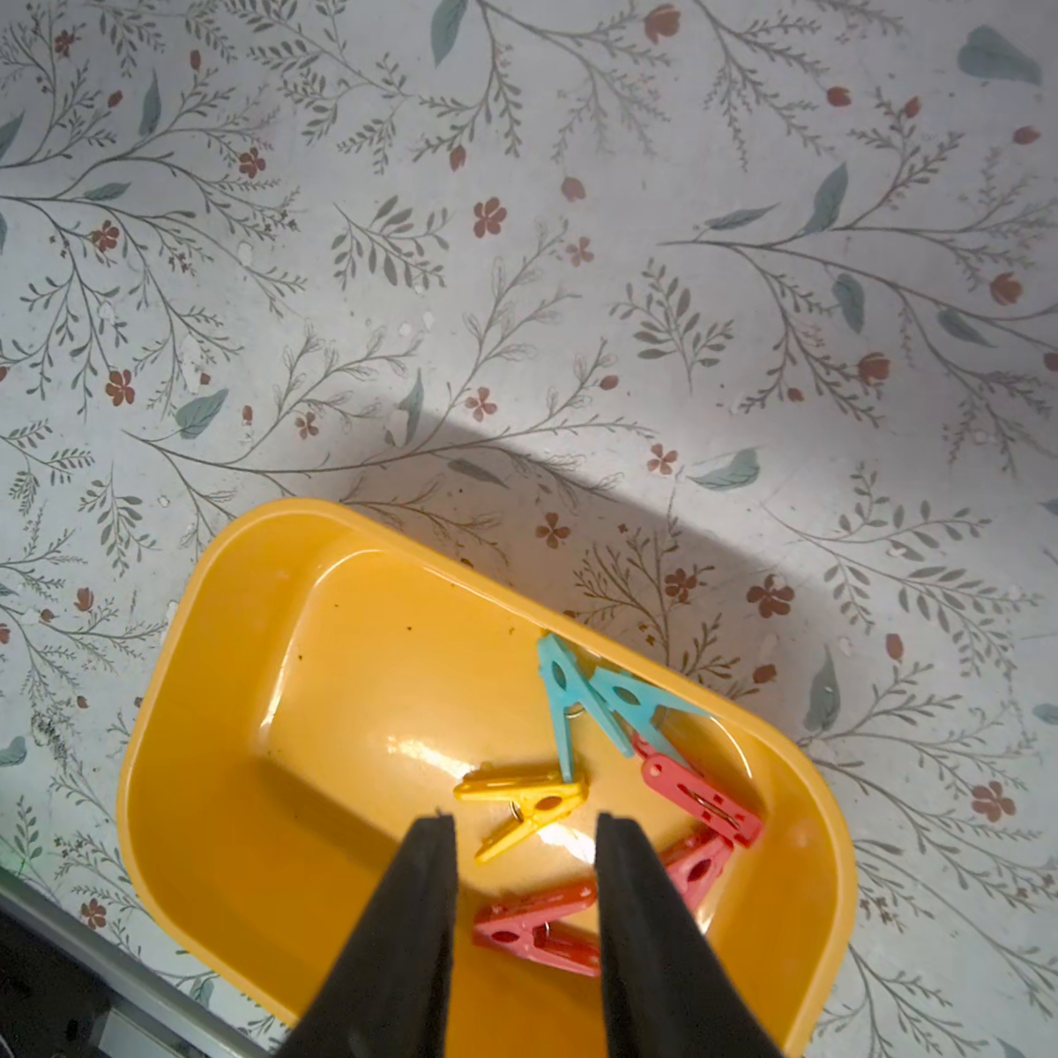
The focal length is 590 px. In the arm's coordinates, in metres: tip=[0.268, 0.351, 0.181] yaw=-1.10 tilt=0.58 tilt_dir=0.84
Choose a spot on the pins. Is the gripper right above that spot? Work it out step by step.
Pins: at (701, 797)
Spot straight below the gripper: (611, 677)
Offset right in the image ≈ 0.035 m
Offset up in the image ≈ -0.040 m
Image right, in the arm's axes = (cos(yaw), sin(yaw)) = (cos(-1.10), sin(-1.10)) = (0.454, -0.891)
Image up, in the arm's axes = (-sin(yaw), cos(yaw)) = (0.891, 0.454)
Move = offset right × image right + offset up × image up = 0.035 × (0.454, -0.891) + (-0.040) × (0.891, 0.454) = (-0.020, -0.049) m
Target = tip + move = (0.268, 0.351) + (-0.020, -0.049) = (0.248, 0.302) m
Length of the move = √((-0.020)² + (-0.049)²) = 0.053 m
Lined up (within 0.02 m)? 0.053 ≥ 0.02, so no
